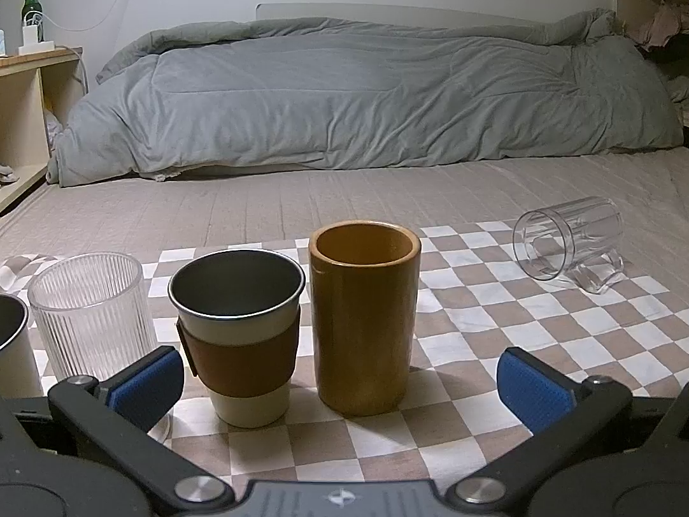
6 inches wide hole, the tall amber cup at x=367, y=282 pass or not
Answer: Yes.
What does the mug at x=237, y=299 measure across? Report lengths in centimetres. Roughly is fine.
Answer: 7 centimetres.
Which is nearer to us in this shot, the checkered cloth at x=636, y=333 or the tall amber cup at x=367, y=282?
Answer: The tall amber cup.
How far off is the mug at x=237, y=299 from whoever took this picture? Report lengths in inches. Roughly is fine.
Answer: 12 inches.
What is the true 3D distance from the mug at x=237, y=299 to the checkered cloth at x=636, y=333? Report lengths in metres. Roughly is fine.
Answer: 0.36 metres.
